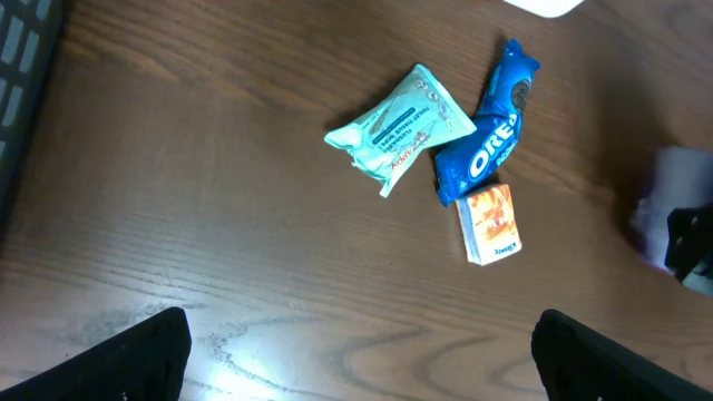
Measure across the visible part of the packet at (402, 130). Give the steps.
True span ≈ 11.2 cm
Opposite edges: (357, 166), (449, 94)
Span in the image = √((449 - 357)² + (166 - 94)²) = 117 px
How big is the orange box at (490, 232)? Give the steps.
True span ≈ 7.2 cm
Opposite edges: (481, 191), (496, 259)
Span in the image = √((496 - 481)² + (259 - 191)²) = 70 px
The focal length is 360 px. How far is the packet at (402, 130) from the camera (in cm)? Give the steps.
Distance from the camera = focal length × true span / span in the image = 360 × 11.2 / 117 = 34.5 cm
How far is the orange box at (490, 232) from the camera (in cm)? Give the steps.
Distance from the camera = focal length × true span / span in the image = 360 × 7.2 / 70 = 37.0 cm
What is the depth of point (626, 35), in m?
0.450
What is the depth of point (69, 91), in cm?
27.7
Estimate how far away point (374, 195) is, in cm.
35.6
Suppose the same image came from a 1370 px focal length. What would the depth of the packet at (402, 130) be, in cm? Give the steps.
Distance from the camera = focal length × true span / span in the image = 1370 × 11.2 / 117 = 131.1 cm
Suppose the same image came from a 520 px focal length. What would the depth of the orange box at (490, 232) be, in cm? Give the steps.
Distance from the camera = focal length × true span / span in the image = 520 × 7.2 / 70 = 53.5 cm
